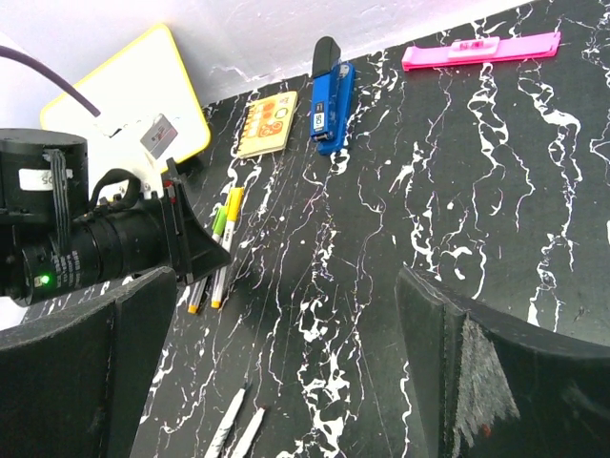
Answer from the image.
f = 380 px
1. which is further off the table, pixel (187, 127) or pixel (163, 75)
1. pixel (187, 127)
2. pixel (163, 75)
2.
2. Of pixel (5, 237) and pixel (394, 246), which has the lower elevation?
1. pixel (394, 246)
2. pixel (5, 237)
1.
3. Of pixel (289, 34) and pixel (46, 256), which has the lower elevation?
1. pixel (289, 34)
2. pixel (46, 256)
1.
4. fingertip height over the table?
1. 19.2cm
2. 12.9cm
1.
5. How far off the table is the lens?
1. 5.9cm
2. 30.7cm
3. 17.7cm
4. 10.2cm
2.
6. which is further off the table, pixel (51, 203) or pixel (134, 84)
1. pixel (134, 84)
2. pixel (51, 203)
2.
